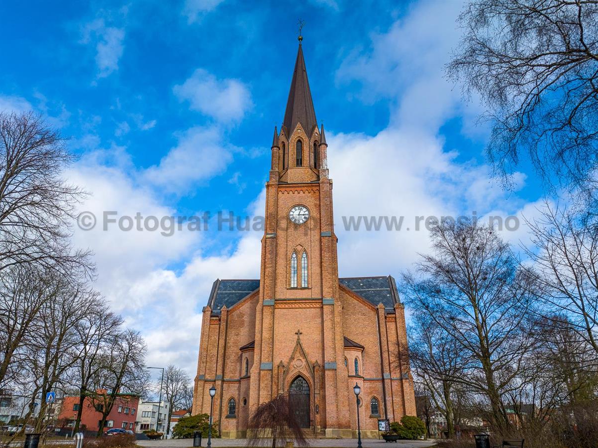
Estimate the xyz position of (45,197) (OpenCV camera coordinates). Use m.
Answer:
(-8.34, -0.89, 13.28)

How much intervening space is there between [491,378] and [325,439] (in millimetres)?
14924

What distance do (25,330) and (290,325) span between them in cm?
2102

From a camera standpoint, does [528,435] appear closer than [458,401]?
Yes

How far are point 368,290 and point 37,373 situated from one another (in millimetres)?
30480

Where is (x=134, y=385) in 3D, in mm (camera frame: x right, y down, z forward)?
(-15179, 14993, 37431)

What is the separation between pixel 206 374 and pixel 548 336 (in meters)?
29.0

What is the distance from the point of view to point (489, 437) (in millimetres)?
14934

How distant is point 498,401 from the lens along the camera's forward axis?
1513 cm

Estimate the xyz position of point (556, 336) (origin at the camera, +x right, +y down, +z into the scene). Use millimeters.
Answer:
(7027, 3063, 11051)

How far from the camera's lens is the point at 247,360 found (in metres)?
33.4

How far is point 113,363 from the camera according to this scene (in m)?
35.6

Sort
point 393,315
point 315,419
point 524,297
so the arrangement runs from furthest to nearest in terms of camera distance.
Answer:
point 393,315, point 315,419, point 524,297

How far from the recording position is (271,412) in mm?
17938

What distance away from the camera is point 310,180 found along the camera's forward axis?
36.8 m

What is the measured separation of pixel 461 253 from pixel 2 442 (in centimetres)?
1936

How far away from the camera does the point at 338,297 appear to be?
1298 inches

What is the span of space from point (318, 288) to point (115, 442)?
17239 mm

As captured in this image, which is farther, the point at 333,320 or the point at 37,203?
the point at 333,320

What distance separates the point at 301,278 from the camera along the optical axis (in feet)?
109

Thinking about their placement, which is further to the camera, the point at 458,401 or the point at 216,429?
the point at 216,429

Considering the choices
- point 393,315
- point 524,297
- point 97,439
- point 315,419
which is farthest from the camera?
point 393,315

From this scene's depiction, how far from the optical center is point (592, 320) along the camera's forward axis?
9.53 m
